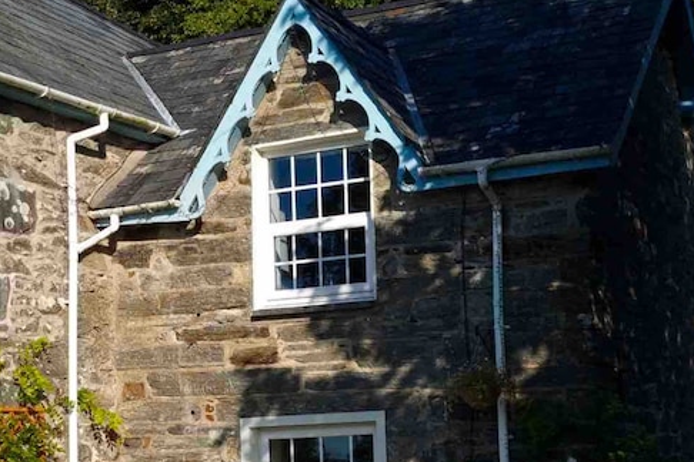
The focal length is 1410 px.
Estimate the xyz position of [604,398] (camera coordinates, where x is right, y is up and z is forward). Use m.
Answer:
(2.19, -1.43, 12.18)

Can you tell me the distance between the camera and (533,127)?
1289 cm

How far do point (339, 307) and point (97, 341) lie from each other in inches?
103

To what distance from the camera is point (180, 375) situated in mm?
13994

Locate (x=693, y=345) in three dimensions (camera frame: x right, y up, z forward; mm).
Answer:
(3921, -1310, 16286)

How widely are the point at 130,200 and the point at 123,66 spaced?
11.2ft

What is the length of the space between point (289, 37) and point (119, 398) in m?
4.03

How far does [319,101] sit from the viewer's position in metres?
13.7

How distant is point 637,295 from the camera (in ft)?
45.9

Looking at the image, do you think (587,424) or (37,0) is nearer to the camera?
(587,424)

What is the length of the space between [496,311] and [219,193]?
10.6 feet

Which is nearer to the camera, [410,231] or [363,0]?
[410,231]

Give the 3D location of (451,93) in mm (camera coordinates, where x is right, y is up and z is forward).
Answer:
(1038, 1369, 14221)

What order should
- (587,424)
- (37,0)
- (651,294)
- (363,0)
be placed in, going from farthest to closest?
(363,0) > (37,0) > (651,294) > (587,424)

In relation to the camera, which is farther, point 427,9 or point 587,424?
point 427,9

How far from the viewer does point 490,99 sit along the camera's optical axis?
1377cm

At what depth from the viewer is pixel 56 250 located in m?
13.8

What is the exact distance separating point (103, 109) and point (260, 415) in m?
3.47

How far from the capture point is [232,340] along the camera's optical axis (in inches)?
542

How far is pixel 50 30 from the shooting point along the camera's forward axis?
16.2 metres

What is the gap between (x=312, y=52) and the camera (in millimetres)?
13552

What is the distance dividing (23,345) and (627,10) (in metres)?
6.94

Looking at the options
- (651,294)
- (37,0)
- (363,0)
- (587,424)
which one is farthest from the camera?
(363,0)
